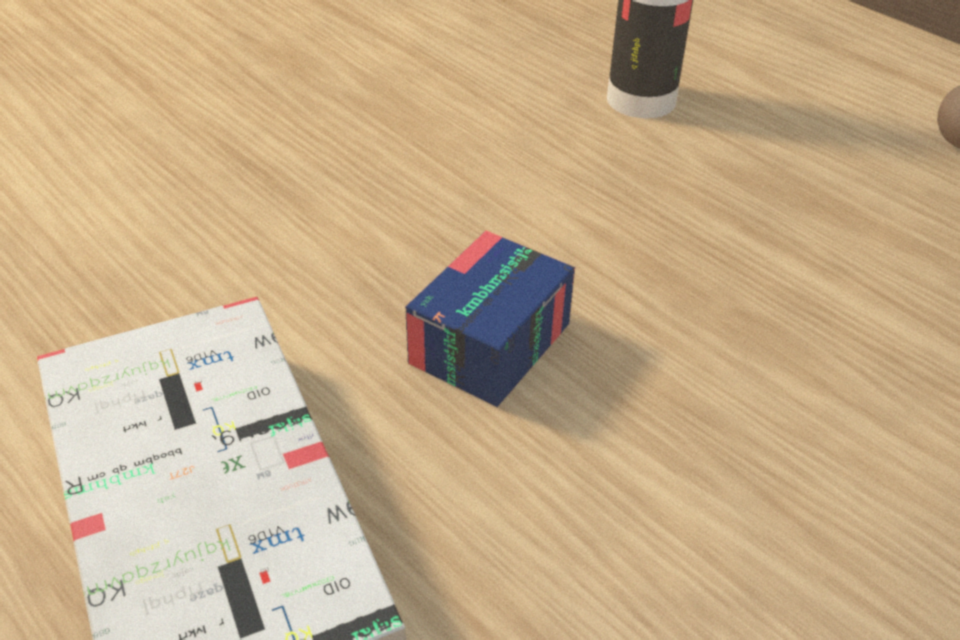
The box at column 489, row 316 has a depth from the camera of 44.6 centimetres.
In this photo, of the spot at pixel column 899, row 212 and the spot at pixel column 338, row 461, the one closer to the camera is the spot at pixel column 338, row 461.
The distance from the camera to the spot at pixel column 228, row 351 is 43.0 centimetres.
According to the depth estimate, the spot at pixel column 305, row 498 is 37.5 centimetres from the camera.
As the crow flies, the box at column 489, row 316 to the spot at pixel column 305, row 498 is 12.0 centimetres.
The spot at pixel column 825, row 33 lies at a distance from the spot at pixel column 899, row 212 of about 21.1 centimetres.
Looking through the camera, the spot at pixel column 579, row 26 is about 72.6 centimetres away.
